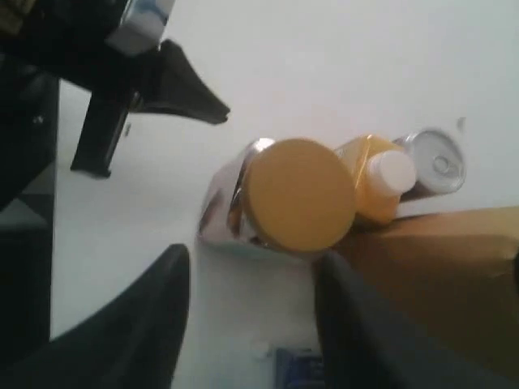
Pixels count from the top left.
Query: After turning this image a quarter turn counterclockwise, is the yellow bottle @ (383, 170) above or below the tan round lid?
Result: above
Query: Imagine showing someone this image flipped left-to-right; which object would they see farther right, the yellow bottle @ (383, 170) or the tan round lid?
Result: the tan round lid
